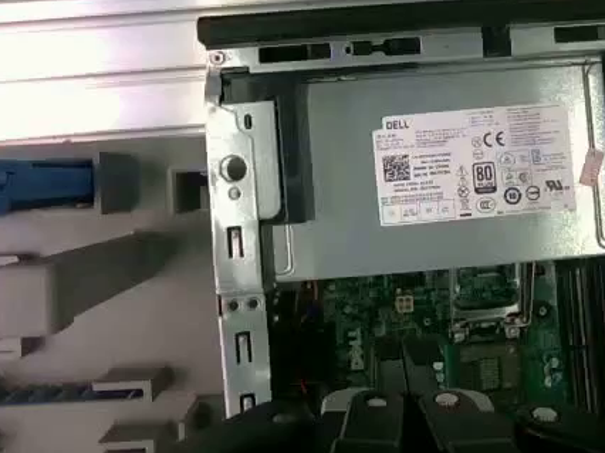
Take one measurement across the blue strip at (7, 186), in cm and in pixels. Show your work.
Real span ≈ 2.4 cm
Edges: (7, 159), (7, 212)
Span in the image = 212 − 159 = 53 px
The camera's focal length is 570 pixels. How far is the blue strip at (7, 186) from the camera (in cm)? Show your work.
Distance = focal length × real span ÷ span in the image = 570 × 2.4 ÷ 53 = 25.8 cm
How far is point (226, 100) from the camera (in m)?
0.209
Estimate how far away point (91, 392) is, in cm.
34.8
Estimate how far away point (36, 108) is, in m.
0.377
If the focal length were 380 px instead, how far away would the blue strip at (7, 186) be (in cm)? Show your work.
Distance = focal length × real span ÷ span in the image = 380 × 2.4 ÷ 53 = 17.2 cm
